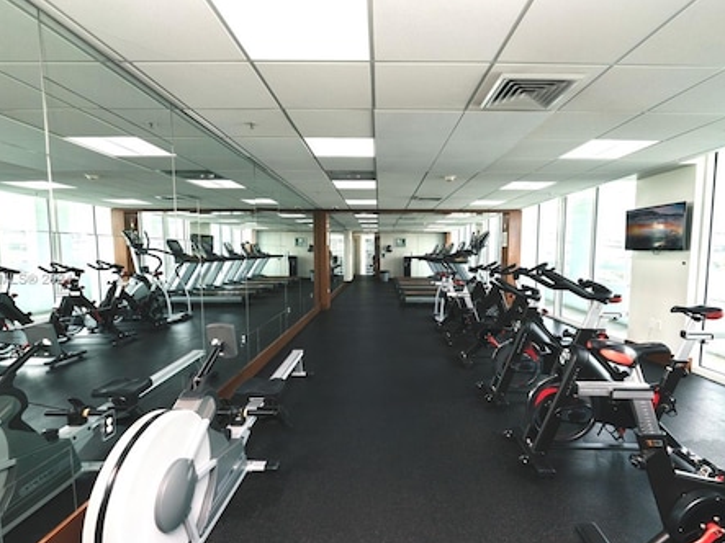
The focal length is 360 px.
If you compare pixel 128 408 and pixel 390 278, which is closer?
pixel 128 408

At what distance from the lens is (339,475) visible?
2.47 m

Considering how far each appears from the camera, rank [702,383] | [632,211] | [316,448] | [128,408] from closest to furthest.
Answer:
[128,408] → [316,448] → [702,383] → [632,211]

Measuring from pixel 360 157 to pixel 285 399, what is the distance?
9.47 ft

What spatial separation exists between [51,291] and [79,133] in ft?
5.58

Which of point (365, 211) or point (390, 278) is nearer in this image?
point (365, 211)

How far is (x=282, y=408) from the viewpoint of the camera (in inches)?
126

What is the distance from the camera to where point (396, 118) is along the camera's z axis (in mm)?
3075

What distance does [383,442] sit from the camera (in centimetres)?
287

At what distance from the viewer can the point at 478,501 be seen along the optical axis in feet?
7.04

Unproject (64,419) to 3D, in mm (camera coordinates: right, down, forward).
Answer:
(-2266, 1147, 2920)

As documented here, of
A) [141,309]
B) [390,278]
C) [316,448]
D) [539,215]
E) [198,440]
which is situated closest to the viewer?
[198,440]

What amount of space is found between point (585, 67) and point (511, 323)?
3046mm

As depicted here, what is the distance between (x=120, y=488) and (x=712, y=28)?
137 inches

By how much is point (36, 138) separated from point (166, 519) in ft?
11.8

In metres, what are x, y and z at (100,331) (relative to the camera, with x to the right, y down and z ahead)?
(-3.13, 0.73, 4.59)

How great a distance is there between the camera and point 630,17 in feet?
5.59

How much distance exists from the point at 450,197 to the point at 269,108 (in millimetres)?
5009

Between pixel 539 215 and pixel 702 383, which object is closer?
pixel 702 383

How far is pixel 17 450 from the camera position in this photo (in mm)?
1953

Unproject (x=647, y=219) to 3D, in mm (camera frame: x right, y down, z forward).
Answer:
(4052, -721, 4839)

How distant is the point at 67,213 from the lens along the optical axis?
9.16ft

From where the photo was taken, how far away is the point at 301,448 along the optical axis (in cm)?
282
